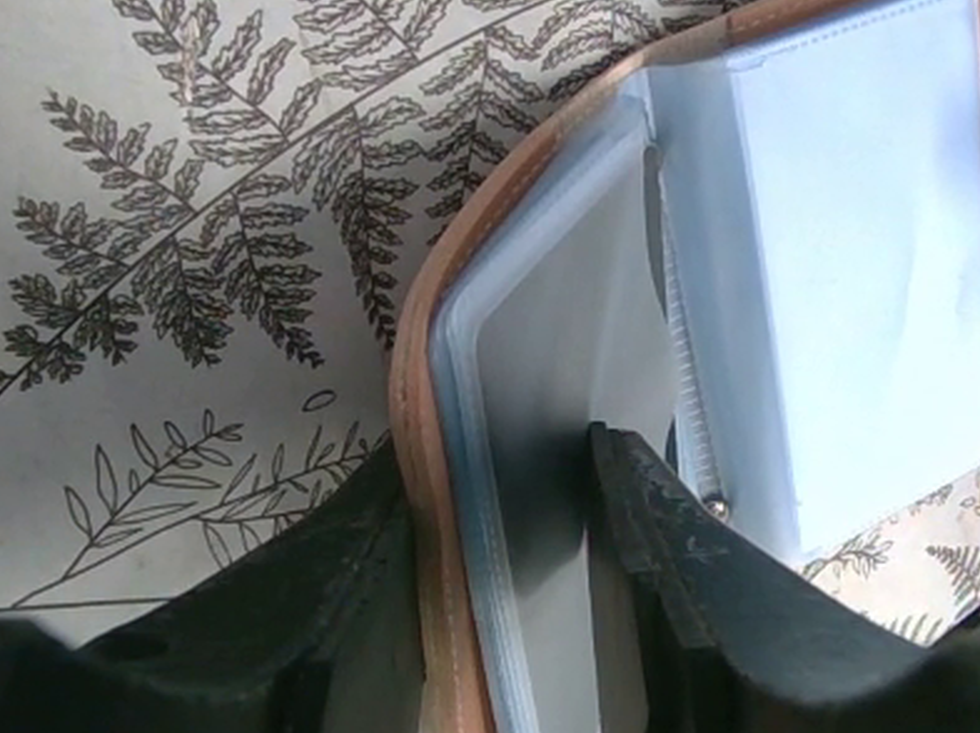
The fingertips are 0.017 m off the table.
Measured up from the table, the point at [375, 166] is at 0.000 m.
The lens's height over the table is 0.124 m.
